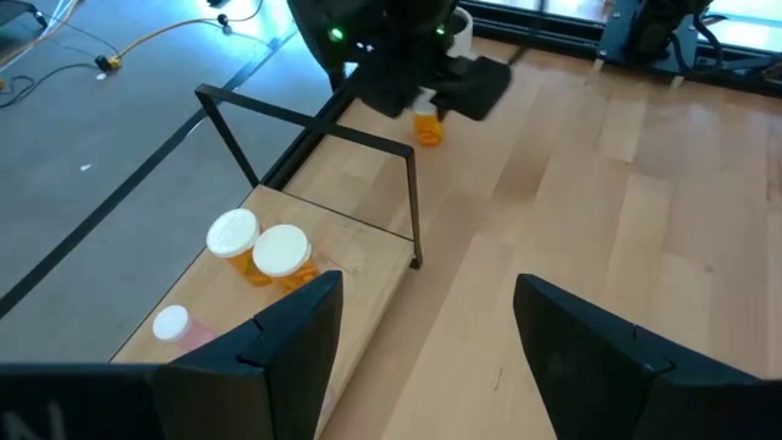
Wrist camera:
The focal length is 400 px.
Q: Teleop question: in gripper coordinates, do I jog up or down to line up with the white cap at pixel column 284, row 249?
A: down
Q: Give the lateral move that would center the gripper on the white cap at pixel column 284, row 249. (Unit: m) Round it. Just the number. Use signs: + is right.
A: -0.10
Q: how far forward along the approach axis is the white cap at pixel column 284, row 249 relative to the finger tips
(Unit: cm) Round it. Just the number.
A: 20
